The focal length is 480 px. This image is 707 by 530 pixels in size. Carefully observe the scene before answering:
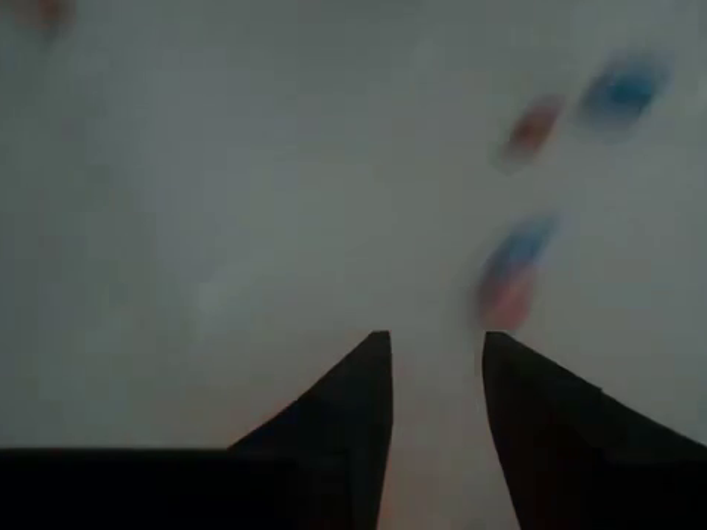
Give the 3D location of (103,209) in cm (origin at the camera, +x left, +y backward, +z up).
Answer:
(12.9, -26.1, 2.9)

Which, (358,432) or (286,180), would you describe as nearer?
(358,432)

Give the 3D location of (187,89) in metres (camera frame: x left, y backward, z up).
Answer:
(0.091, -0.275, 0.098)

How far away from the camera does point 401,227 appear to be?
0.267 m

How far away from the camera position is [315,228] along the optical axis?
0.265 metres

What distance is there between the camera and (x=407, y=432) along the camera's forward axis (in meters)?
0.248

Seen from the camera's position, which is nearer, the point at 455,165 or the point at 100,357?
the point at 100,357

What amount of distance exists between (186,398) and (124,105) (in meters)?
0.161

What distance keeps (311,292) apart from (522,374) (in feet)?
0.613

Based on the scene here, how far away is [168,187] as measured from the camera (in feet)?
0.868

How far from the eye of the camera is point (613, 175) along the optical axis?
280 millimetres

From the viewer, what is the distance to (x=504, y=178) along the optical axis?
0.904 ft

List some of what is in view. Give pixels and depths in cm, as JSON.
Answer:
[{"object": "pink-and-blue sweet", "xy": [513, 273], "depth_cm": 26.5}]

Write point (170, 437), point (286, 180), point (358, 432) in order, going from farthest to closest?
point (286, 180) → point (170, 437) → point (358, 432)

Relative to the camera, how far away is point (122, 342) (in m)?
0.249

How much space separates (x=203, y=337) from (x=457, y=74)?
0.687ft

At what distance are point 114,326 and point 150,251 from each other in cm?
4.2

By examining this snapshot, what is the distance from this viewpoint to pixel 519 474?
0.081 meters
